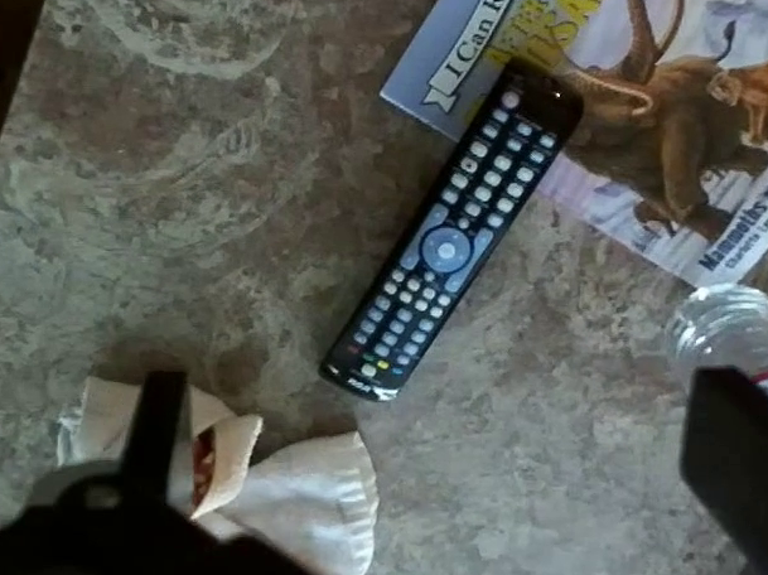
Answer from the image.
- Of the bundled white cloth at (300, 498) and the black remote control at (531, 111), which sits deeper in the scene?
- The bundled white cloth.
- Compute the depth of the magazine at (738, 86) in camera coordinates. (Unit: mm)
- 471 millimeters.
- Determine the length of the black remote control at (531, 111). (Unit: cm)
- 20 centimeters.
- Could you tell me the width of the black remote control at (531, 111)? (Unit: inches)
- 2 inches.
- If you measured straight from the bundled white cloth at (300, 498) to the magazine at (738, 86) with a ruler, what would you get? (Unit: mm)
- 336 millimeters.
